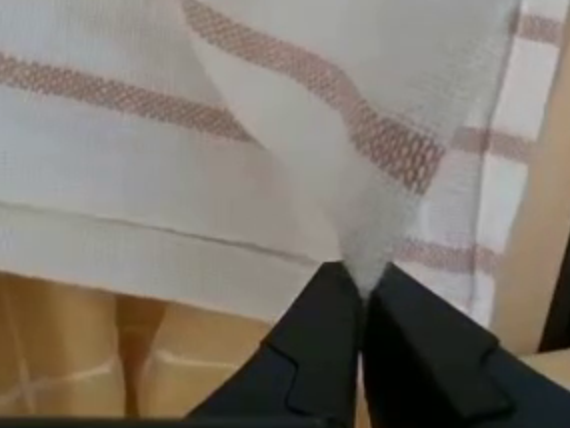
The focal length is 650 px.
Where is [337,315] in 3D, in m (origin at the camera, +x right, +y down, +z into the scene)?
(0.007, 0.013, 0.083)

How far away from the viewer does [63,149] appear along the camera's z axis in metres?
0.139

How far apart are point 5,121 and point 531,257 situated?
5.62 inches

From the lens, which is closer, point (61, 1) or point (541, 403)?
point (541, 403)

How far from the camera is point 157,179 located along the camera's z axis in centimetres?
14.4

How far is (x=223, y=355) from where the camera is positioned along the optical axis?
14.5 cm

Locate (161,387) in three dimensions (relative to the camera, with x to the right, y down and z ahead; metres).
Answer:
(-0.027, 0.037, 0.141)

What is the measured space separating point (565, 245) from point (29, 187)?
14.5cm

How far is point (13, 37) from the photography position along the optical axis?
13.2cm

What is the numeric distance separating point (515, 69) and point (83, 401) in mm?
128

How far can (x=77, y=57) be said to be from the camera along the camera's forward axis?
0.136 metres

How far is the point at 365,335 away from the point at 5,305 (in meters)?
0.090

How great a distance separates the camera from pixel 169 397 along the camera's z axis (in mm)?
140

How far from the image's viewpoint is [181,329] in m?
0.146

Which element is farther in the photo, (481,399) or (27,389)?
(27,389)

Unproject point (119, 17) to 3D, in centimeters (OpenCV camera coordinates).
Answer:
(-3.6, -4.2, 13.6)

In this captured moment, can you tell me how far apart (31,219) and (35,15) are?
0.141ft

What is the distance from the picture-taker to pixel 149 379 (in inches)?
5.61

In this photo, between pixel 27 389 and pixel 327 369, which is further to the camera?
pixel 27 389

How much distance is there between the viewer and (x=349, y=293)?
9.0cm
